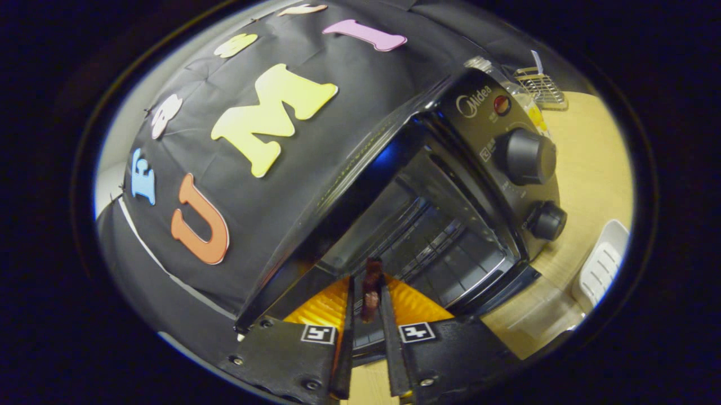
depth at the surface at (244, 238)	485 mm
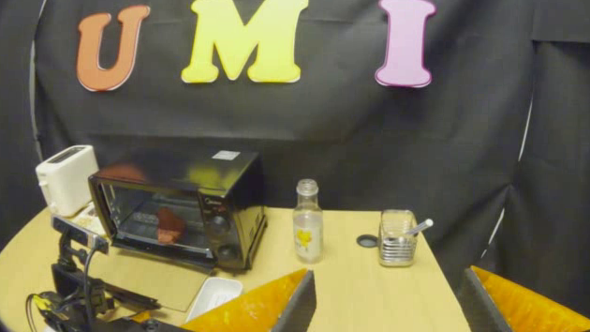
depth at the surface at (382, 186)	891 mm
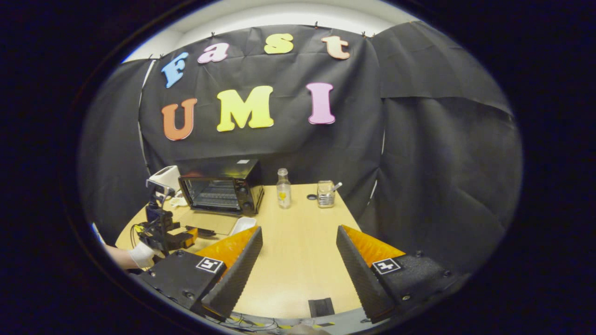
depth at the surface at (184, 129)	760 mm
